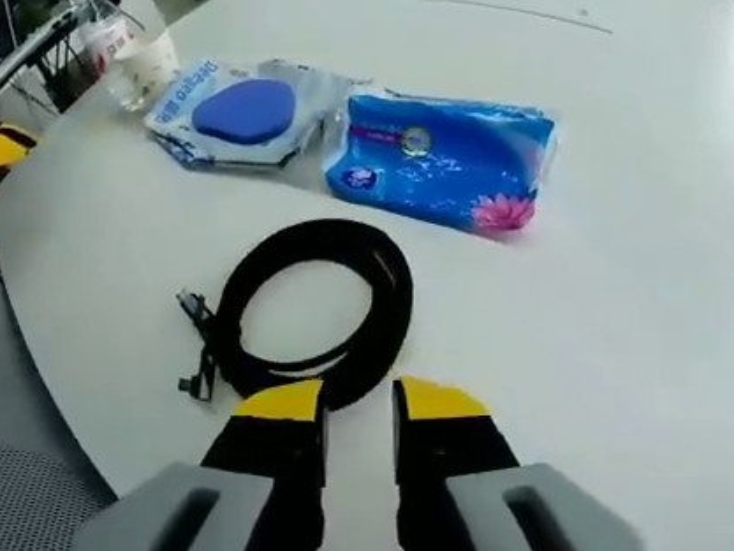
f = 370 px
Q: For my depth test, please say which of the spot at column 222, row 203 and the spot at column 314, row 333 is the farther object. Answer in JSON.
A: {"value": "spot at column 222, row 203"}
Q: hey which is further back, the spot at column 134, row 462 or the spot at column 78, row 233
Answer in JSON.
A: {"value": "spot at column 78, row 233"}
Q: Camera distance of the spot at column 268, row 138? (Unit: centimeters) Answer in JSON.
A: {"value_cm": 25.7}
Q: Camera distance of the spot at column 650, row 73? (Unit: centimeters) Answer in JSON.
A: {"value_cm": 24.1}
